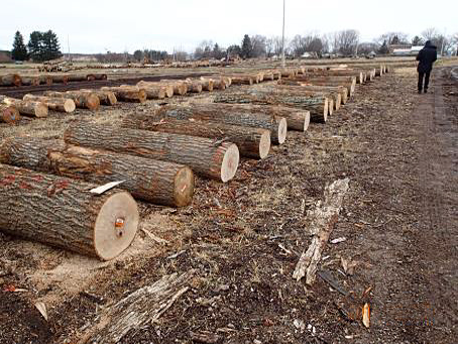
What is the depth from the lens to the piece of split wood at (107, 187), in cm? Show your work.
Edges: (91, 193), (125, 180)
Real size across the line of sight ≈ 38.6 cm
Size in the image = √((125 - 91)² + (193 - 180)²) = 36 px
Focal length ≈ 320 px
Distance from the camera = focal length · real size / size in the image = 320 · 38.6 / 36 = 343.1 cm
